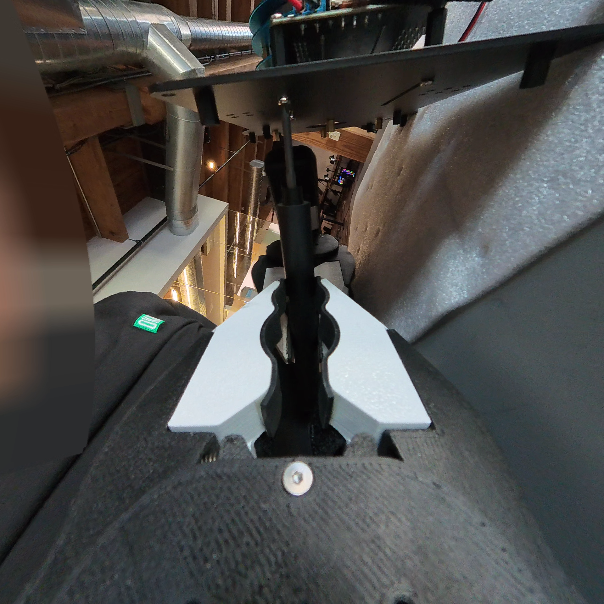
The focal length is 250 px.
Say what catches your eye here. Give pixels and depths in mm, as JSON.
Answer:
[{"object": "screwdriver handle", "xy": [296, 248], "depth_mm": 124}, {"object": "silver screw", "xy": [284, 101], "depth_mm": 96}, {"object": "black plate", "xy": [359, 75], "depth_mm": 80}]

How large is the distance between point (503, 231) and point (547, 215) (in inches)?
0.53

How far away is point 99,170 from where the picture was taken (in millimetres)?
2413

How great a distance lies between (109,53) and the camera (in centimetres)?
178.7

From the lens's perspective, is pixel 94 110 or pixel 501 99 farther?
pixel 94 110

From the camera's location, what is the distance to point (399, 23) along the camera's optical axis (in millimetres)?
91

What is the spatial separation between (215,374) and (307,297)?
0.072 m

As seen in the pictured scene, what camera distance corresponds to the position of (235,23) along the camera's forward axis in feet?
11.886

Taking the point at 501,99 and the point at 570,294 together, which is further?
the point at 501,99

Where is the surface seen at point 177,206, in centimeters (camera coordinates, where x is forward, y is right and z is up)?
(301.9, -147.9, 114.1)

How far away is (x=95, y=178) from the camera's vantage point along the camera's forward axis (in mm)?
2461

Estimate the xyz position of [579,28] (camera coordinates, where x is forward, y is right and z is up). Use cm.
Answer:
(6.4, 7.1, 6.9)

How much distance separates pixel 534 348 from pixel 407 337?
60mm

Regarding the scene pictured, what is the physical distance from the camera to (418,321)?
0.120m

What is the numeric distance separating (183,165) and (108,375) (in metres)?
3.085

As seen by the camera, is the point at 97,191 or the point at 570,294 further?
the point at 97,191

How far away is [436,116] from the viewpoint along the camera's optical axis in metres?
0.167

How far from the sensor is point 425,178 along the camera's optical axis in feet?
0.512
